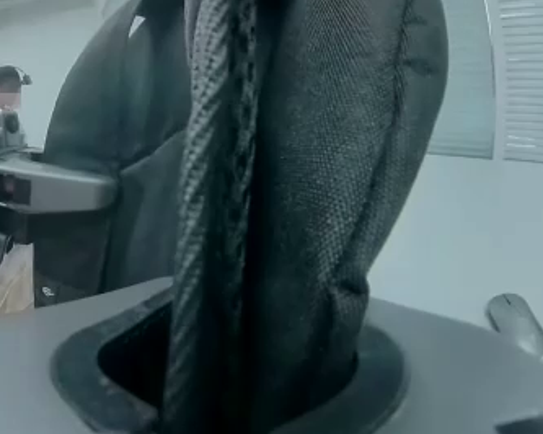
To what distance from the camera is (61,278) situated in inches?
6.51

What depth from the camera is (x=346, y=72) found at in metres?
0.06

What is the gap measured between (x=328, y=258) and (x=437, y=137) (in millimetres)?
819

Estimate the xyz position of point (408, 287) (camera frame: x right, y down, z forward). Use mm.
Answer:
(223, 122, 396)

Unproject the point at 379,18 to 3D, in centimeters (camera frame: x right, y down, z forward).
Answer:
(3.5, -5.6, 5.6)

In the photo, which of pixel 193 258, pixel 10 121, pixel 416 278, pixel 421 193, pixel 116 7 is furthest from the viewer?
pixel 116 7

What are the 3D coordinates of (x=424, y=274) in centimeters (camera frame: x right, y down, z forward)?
(25.7, 10.5, 40.1)

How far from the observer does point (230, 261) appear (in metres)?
0.07

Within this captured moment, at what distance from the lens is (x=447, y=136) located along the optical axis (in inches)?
25.90

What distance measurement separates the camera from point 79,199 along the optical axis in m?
0.14

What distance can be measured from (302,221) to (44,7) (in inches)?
142.91

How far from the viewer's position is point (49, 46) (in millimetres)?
1617

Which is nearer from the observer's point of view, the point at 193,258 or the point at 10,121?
the point at 193,258

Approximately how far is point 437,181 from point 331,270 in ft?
2.18

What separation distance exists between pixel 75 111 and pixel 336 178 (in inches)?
7.34

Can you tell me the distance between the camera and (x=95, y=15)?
179.3 centimetres

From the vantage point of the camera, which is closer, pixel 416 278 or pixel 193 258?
pixel 193 258

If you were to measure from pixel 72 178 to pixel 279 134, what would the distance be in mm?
143

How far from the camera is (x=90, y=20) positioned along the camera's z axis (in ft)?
5.86

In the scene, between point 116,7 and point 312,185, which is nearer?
point 312,185

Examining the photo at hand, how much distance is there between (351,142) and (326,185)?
14 millimetres

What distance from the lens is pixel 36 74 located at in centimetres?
164.2

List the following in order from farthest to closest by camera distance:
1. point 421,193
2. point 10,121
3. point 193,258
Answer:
point 421,193 > point 10,121 > point 193,258
